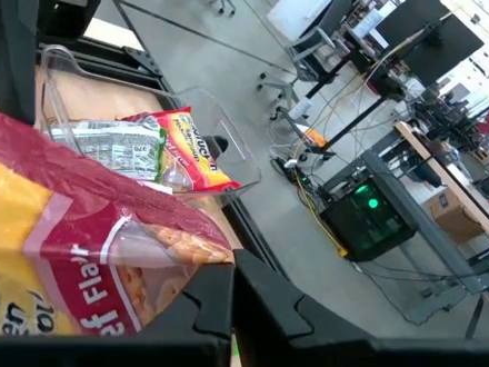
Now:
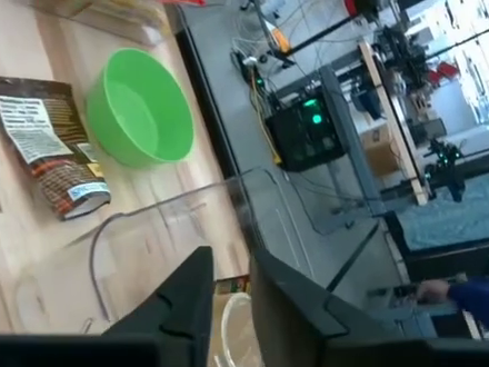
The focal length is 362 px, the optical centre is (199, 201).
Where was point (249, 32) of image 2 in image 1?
[283, 137]
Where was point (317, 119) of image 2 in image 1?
[373, 203]
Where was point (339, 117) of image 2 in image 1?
[396, 197]
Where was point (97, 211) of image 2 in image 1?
out of view
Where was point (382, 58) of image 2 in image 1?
[423, 130]
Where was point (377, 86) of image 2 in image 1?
[426, 159]
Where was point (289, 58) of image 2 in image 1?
[328, 150]
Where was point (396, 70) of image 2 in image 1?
[441, 139]
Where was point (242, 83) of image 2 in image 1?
[288, 185]
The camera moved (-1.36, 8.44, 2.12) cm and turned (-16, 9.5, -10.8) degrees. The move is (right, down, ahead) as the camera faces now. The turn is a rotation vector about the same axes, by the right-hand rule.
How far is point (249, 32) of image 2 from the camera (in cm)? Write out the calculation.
Same point in image 1: (283, 137)
Lens distortion: small
Corrected for the turn = (283, 137) rotated by (16, -9.5, 10.8) degrees = (247, 41)
Parallax in y = 41 − 32 = 9 px, too small to triangulate
Estimated depth ≈ 329.3 cm
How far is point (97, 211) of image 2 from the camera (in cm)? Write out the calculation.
Same point in image 1: out of view, so can't triangulate
Estimated depth ≈ 32.1 cm
